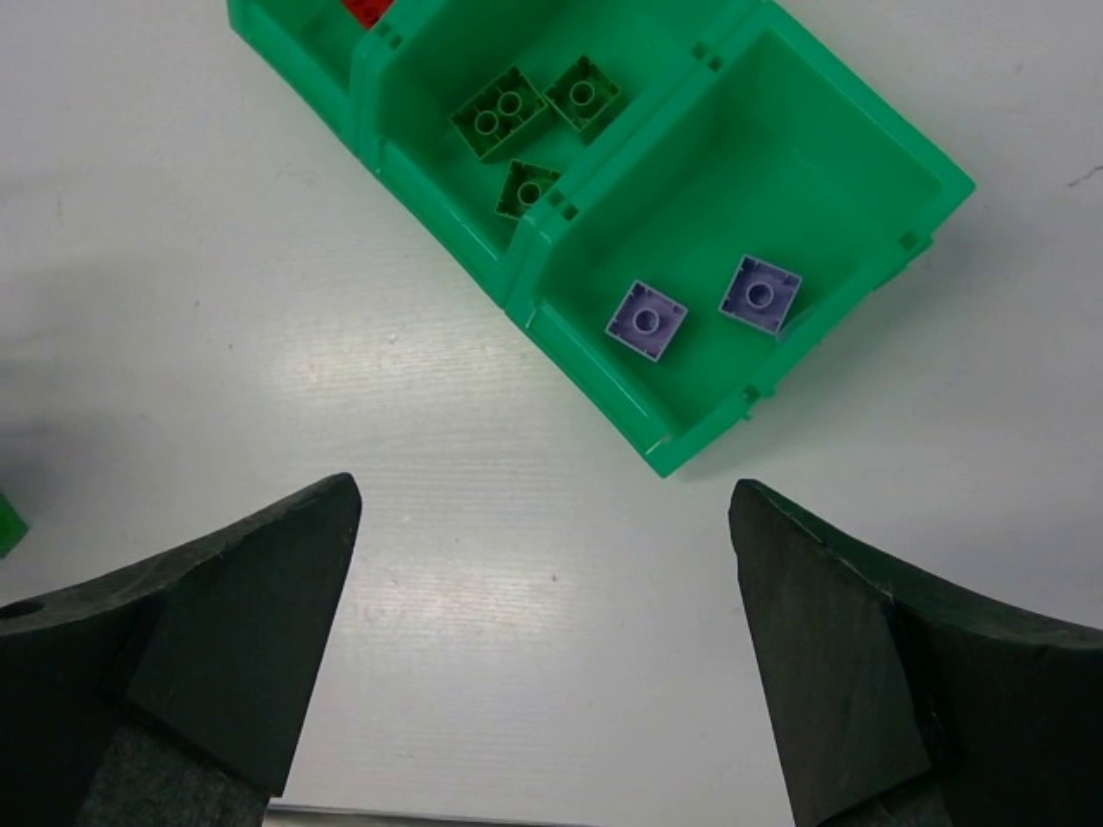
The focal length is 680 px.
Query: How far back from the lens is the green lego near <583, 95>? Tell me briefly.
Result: 0.365 m, roughly.
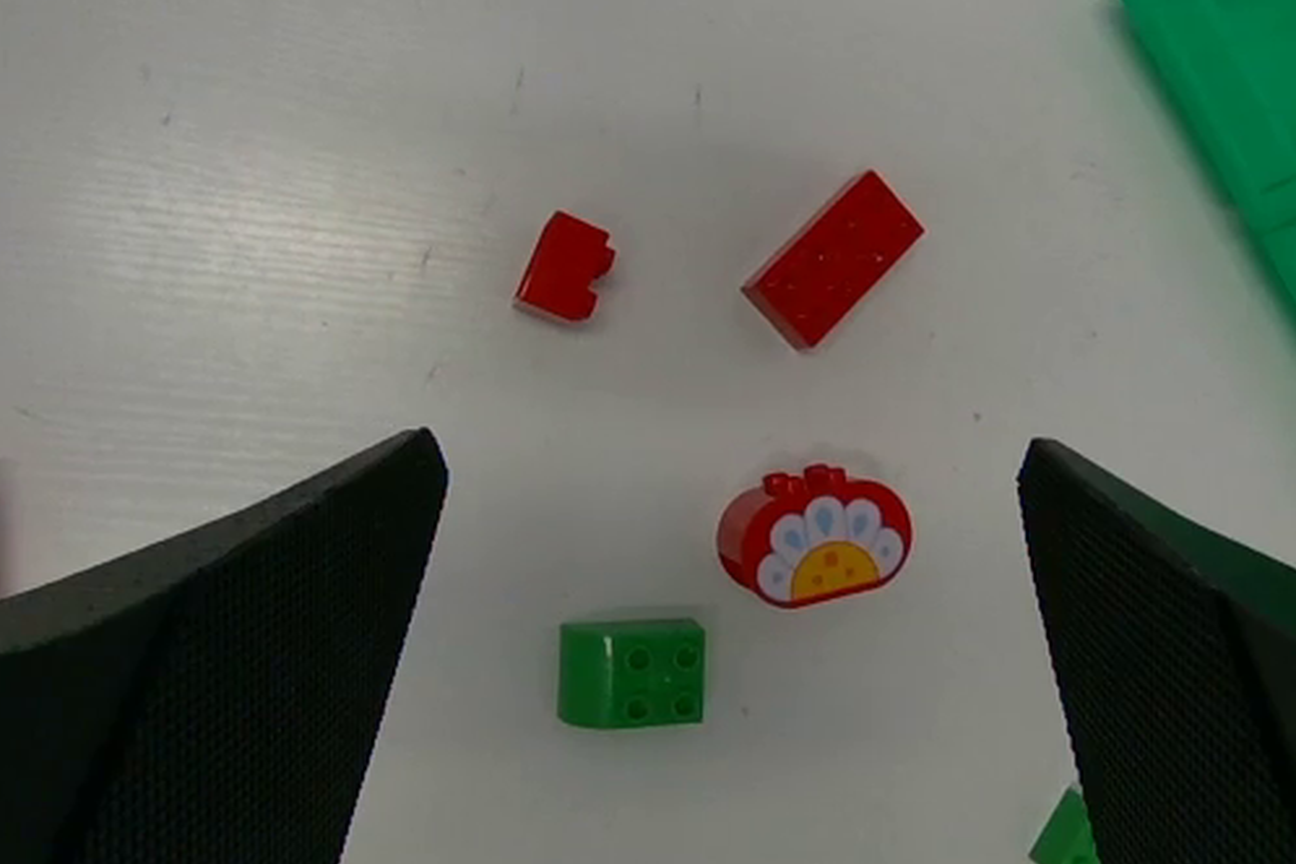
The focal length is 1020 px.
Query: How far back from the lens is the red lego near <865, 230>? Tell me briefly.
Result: 0.370 m, roughly.
